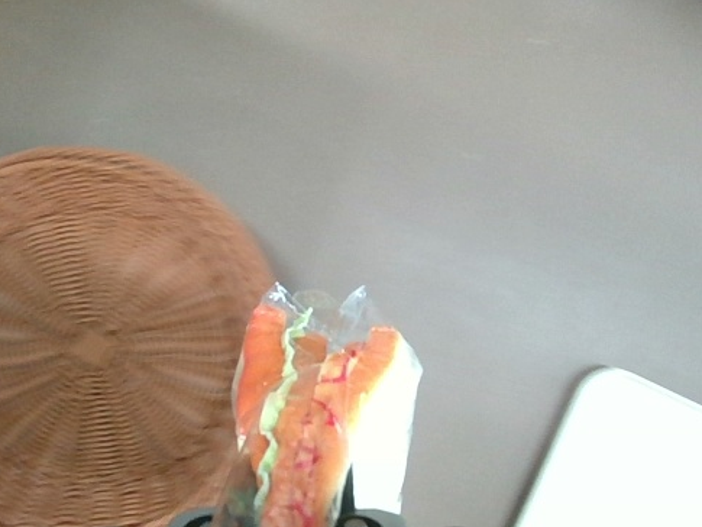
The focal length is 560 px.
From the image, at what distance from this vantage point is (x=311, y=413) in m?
0.151

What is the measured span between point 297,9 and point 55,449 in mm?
399

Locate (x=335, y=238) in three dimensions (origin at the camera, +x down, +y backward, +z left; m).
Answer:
(-0.020, -0.464, 0.013)

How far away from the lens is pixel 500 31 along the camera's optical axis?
48.3 cm

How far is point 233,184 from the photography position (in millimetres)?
457

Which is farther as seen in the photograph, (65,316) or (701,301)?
(701,301)

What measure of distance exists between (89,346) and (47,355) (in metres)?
0.033

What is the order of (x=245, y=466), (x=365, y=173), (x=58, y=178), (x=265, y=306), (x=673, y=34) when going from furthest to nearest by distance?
(x=673, y=34), (x=365, y=173), (x=58, y=178), (x=265, y=306), (x=245, y=466)

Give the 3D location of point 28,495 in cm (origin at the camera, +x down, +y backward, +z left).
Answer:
(17.6, -40.7, 24.5)

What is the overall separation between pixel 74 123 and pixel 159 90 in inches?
2.82

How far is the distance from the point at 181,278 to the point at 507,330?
0.272m

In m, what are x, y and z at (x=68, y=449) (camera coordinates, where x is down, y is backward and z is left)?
(0.145, -0.424, 0.221)

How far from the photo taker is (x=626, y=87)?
0.494 m

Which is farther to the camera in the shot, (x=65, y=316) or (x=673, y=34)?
(x=673, y=34)

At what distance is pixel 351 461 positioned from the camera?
14.2 cm

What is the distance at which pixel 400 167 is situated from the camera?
471mm

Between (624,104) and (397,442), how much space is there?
437mm

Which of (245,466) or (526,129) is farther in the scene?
(526,129)

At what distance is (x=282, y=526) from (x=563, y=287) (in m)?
0.421

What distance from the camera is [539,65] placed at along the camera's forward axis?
1.593 feet

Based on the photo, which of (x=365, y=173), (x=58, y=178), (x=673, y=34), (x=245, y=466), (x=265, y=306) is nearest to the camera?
(x=245, y=466)

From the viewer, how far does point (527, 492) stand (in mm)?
476

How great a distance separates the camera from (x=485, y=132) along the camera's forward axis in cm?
48.0
